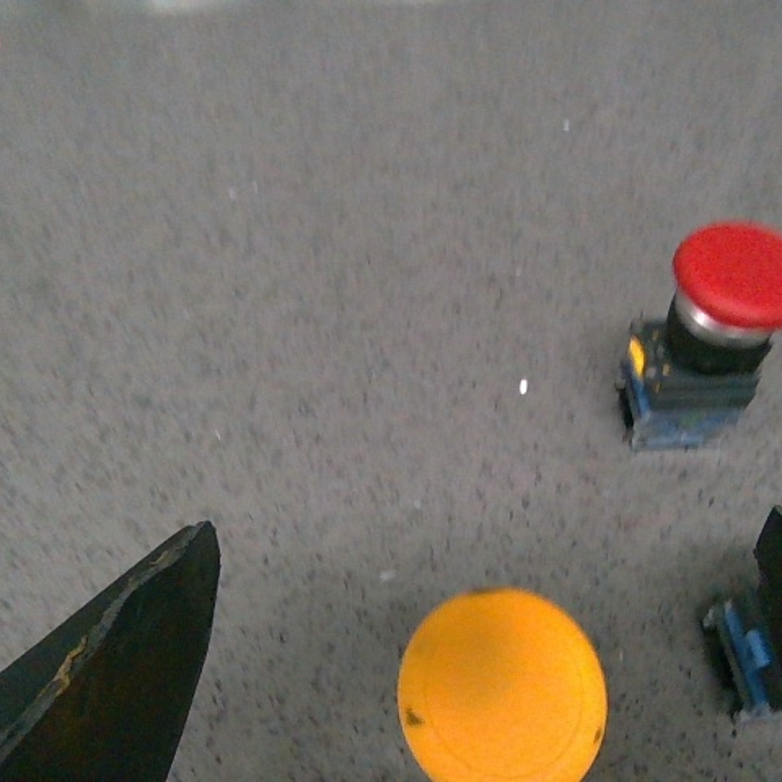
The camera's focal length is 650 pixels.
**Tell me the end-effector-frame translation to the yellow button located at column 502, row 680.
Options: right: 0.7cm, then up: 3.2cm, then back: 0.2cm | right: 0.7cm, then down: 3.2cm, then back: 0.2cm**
right: 0.7cm, then down: 3.2cm, then back: 0.2cm

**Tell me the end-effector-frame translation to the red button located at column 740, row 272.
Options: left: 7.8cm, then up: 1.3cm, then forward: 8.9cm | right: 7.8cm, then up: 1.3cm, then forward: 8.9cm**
right: 7.8cm, then up: 1.3cm, then forward: 8.9cm

